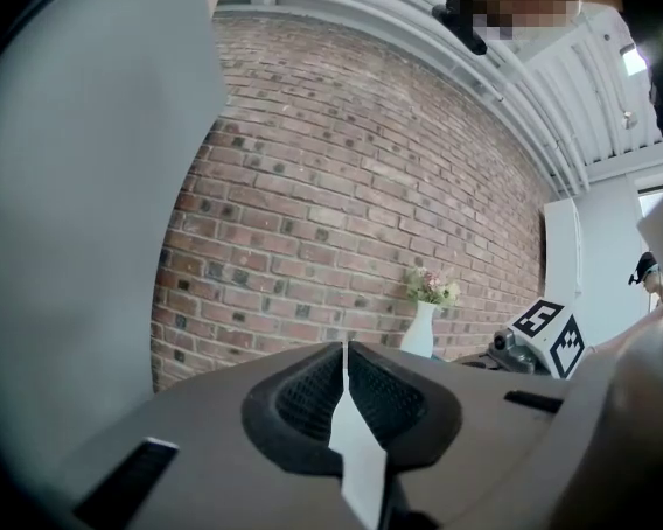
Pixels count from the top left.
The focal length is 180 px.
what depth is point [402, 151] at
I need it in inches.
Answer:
24.3 inches
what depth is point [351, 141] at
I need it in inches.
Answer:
22.5 inches
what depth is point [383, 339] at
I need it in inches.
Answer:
23.4 inches
